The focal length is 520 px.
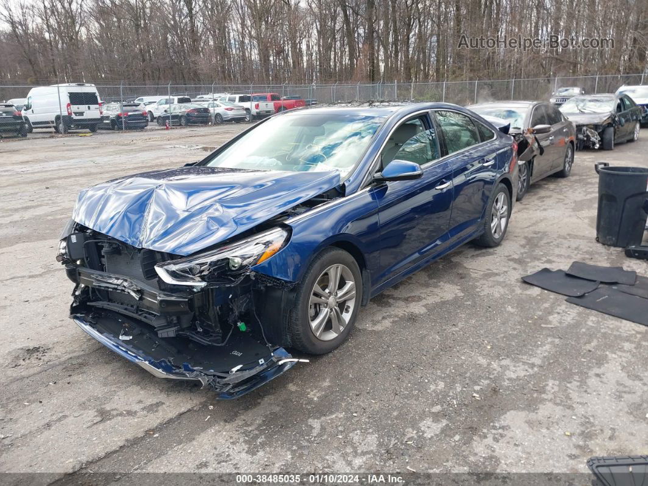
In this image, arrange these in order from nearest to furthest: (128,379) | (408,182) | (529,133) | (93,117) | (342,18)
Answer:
1. (128,379)
2. (408,182)
3. (529,133)
4. (93,117)
5. (342,18)

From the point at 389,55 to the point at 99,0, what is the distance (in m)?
25.0

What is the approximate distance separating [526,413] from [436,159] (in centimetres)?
246

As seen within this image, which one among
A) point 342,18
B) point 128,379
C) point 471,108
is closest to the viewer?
point 128,379

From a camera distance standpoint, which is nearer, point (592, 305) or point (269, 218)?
point (269, 218)

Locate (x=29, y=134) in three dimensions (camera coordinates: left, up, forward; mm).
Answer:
(13536, 4975, 24015)

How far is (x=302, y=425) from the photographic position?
9.74ft

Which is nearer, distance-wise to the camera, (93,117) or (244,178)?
(244,178)

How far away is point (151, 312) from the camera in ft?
10.6

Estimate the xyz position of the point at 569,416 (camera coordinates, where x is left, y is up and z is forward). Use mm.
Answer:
(-1406, -995, 2992)

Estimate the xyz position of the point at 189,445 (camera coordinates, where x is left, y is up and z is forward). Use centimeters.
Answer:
(73, -109, 282)

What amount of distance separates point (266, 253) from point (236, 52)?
159ft

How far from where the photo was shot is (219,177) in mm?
3836

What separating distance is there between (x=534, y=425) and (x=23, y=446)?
9.23ft

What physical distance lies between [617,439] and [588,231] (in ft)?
15.1

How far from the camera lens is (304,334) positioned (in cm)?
337

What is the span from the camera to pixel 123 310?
3512mm

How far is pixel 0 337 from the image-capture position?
411 cm

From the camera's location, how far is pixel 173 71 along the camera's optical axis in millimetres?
48000

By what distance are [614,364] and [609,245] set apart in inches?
120

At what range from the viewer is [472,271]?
5441mm

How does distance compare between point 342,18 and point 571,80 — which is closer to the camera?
point 571,80

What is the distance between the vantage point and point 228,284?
2.98 m
